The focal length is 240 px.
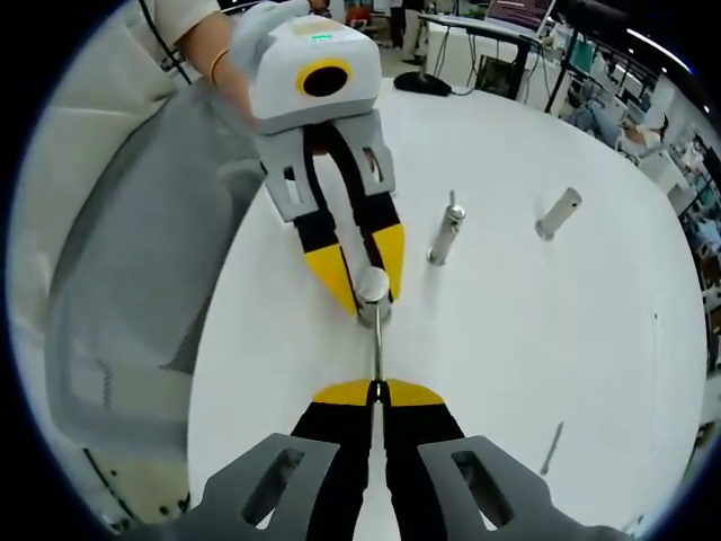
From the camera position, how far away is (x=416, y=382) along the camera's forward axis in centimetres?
16.0

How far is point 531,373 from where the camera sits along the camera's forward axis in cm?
15.5

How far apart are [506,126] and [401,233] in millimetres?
348

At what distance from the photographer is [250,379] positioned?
162 millimetres

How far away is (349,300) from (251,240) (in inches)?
5.53

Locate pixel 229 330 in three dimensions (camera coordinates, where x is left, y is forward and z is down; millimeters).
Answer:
(125, 179, 49)

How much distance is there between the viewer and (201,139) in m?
0.191

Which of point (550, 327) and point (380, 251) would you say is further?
point (550, 327)

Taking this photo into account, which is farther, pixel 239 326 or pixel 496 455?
pixel 239 326

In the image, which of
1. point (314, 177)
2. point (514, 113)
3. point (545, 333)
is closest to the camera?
point (314, 177)

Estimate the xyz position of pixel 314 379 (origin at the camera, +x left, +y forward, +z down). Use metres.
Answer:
(0.043, 0.163, 0.077)

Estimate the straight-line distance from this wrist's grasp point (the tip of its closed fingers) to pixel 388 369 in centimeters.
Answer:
4.1

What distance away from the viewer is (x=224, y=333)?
0.178 metres

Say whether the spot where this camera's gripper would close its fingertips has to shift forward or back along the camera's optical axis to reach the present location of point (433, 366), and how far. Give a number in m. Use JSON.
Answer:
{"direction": "forward", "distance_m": 0.039}

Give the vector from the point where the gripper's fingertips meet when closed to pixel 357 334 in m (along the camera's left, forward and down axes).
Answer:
(0.015, 0.052, -0.017)

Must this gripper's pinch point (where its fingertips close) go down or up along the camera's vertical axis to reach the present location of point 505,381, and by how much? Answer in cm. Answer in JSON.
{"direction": "down", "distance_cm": 2.2}

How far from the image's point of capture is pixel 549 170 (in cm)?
25.6

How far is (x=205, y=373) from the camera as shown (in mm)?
162

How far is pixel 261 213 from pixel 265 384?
0.559 feet

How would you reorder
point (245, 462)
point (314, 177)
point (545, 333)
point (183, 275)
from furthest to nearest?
point (183, 275) → point (545, 333) → point (314, 177) → point (245, 462)

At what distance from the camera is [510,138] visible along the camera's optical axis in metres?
0.286

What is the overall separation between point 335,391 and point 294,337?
0.101 m

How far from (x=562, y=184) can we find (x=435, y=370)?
316mm

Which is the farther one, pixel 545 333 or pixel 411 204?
pixel 411 204

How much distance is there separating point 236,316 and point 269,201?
12.9 centimetres

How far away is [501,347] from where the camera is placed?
16.6cm

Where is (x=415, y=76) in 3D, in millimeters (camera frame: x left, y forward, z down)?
(-81, 331, -378)
